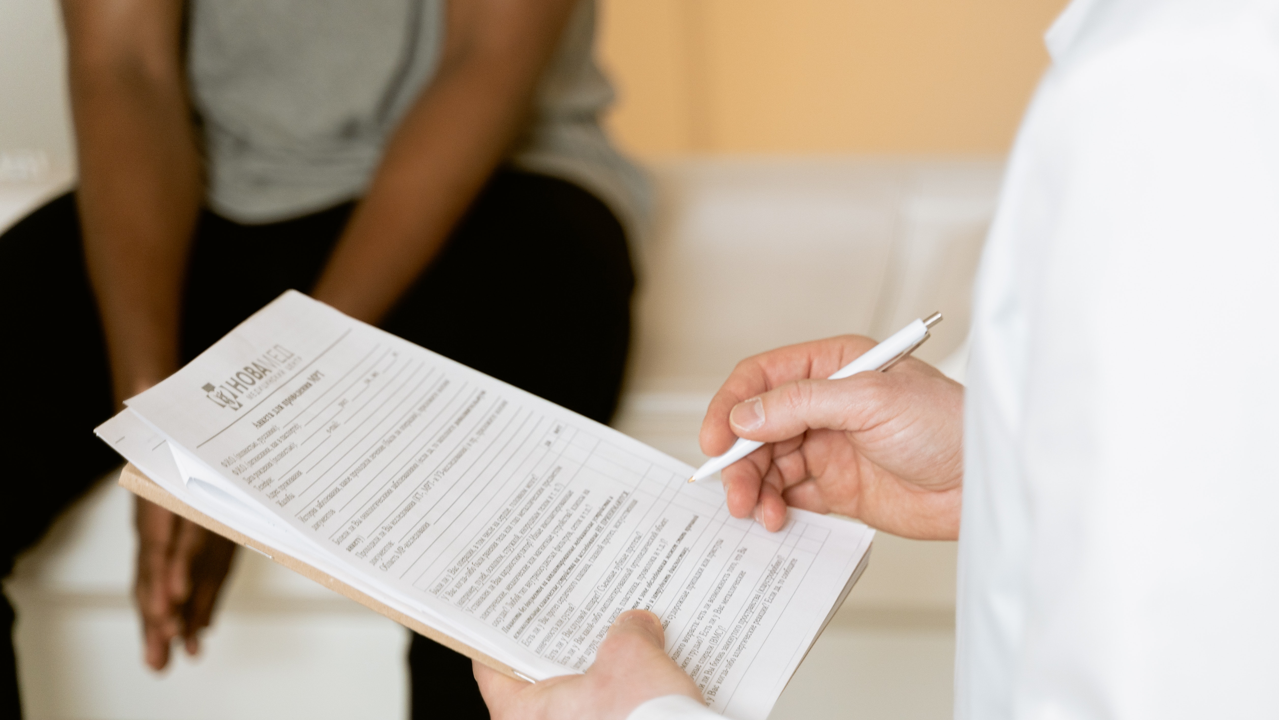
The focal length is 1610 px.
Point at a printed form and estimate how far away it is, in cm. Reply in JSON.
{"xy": [487, 507], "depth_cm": 66.3}
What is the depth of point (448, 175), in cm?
97.4
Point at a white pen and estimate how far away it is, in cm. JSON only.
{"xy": [861, 364], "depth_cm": 71.1}
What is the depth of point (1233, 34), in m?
0.425
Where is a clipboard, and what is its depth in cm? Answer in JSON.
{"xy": [302, 568], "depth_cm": 61.1}
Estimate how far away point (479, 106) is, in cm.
98.8
